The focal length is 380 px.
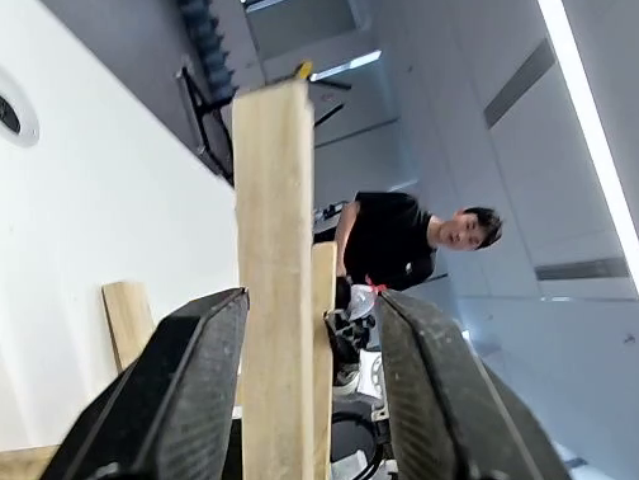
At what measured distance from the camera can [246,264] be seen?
104mm

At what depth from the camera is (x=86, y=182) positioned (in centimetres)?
34.9

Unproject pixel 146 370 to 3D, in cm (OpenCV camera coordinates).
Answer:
(-2.8, 2.1, 6.1)

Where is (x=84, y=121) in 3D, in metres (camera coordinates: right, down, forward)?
(-0.223, -0.111, 0.380)

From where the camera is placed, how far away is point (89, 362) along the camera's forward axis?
267 mm

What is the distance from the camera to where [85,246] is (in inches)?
12.33

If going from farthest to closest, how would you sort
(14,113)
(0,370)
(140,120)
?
1. (140,120)
2. (14,113)
3. (0,370)

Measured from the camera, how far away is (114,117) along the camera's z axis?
1.459 ft

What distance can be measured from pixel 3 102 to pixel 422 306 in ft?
1.10

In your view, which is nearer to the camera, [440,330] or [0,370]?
[440,330]

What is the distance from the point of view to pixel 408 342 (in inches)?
2.70

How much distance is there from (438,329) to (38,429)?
24.6 centimetres

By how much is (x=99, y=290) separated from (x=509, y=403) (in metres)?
0.33

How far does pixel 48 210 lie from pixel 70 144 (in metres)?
0.09

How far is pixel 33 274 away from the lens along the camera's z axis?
0.25 metres

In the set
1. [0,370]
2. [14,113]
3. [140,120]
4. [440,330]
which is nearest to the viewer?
[440,330]

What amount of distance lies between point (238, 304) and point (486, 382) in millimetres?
54

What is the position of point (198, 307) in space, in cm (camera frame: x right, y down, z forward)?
(-2.5, 1.4, 7.7)

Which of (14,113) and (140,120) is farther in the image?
(140,120)

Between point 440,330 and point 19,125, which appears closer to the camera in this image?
point 440,330

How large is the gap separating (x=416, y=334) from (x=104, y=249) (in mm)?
338

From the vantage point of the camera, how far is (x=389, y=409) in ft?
0.25

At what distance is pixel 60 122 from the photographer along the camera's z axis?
13.43 inches
